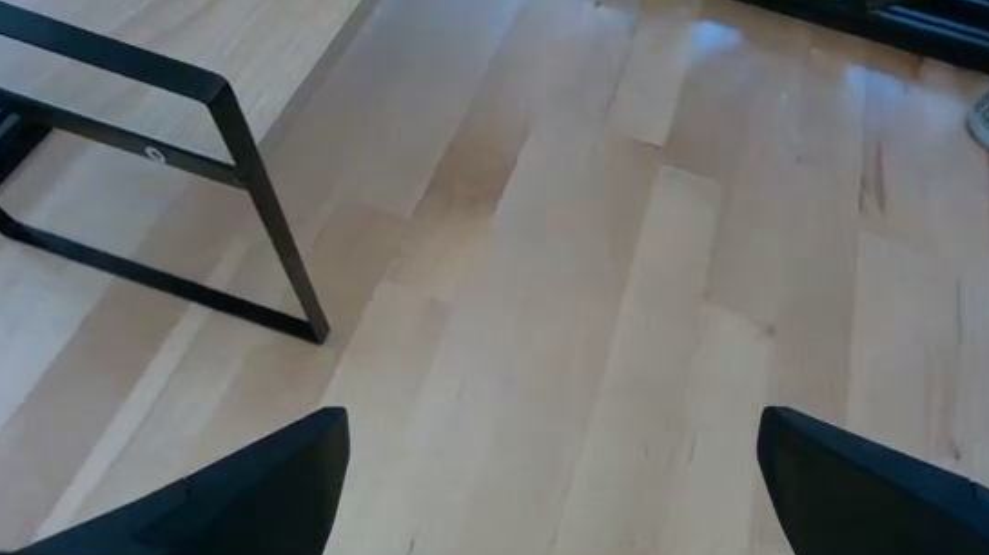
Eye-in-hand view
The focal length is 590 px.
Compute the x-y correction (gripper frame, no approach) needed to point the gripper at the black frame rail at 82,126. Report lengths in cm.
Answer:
16 cm left, 5 cm up
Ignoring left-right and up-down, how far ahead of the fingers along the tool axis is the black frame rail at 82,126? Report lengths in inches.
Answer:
about 5 in
